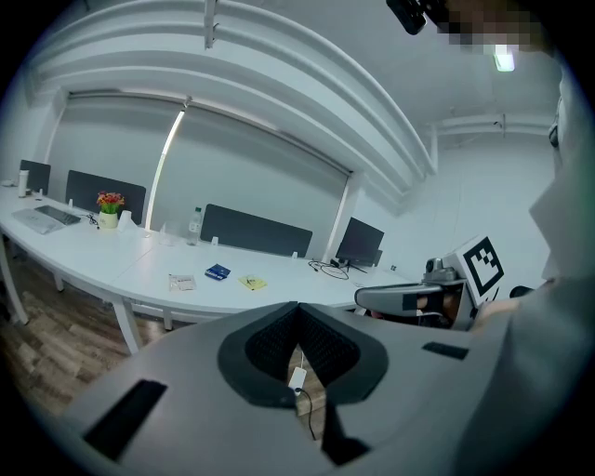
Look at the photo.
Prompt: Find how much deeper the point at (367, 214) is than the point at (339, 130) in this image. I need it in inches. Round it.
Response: 15

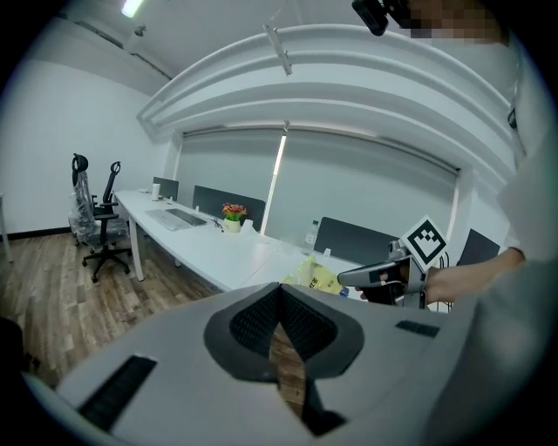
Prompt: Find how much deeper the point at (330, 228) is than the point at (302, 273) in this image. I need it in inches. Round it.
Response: 22

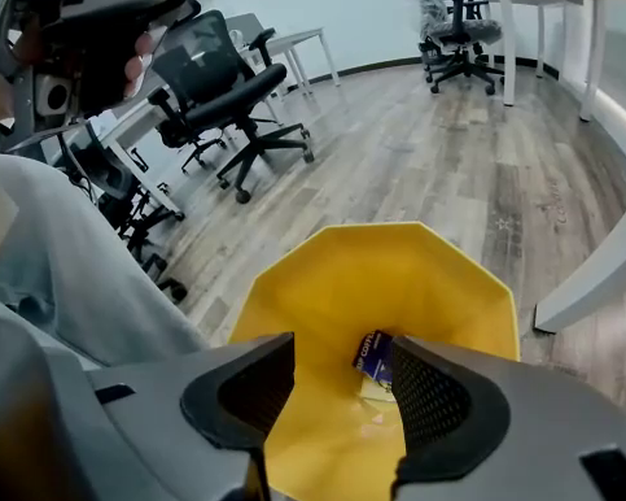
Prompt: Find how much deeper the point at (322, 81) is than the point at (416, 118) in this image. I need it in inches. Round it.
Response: 73

